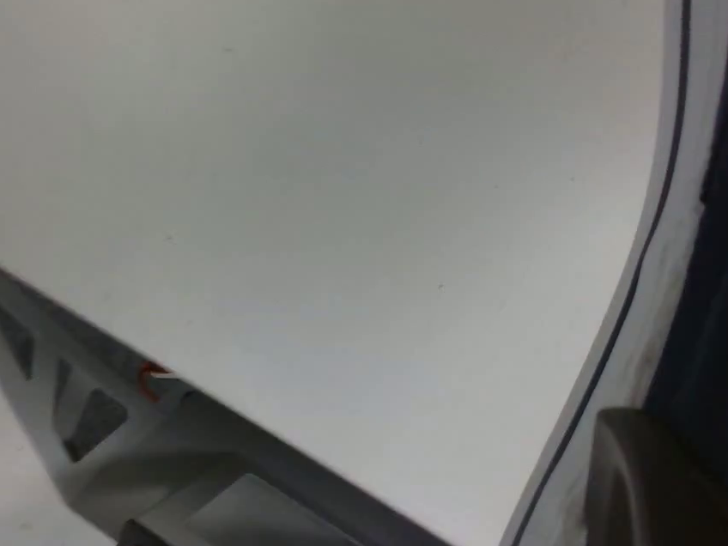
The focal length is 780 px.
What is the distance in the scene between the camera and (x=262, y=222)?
35.5 centimetres

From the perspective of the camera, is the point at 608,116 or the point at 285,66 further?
the point at 285,66

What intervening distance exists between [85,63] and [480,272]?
0.225 m

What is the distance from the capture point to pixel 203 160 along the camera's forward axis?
1.199ft

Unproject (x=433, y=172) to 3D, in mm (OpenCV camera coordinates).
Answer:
(29, -42, 326)

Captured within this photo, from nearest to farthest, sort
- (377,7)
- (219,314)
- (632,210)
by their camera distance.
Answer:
(632,210) → (377,7) → (219,314)

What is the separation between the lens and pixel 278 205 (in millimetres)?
352

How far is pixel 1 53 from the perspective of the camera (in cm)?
41.0

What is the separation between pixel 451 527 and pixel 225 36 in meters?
0.241

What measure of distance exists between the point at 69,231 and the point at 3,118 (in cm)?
7.5

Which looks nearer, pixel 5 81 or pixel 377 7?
pixel 377 7

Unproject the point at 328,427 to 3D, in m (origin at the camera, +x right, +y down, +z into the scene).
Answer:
(-0.016, 0.069, 0.346)

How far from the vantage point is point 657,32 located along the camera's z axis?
296 mm

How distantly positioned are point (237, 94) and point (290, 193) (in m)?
0.054

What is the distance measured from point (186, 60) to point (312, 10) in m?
0.067

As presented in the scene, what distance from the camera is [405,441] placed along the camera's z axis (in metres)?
0.334

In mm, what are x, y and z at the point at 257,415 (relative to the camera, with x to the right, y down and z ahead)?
(-49, 66, 358)

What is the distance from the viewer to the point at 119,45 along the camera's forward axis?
15.04 inches

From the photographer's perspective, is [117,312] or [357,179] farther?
[117,312]

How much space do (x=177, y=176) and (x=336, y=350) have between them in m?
0.114

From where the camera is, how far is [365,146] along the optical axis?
0.337m

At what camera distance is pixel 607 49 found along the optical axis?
0.990ft

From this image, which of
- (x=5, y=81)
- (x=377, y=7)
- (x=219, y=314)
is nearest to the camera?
(x=377, y=7)
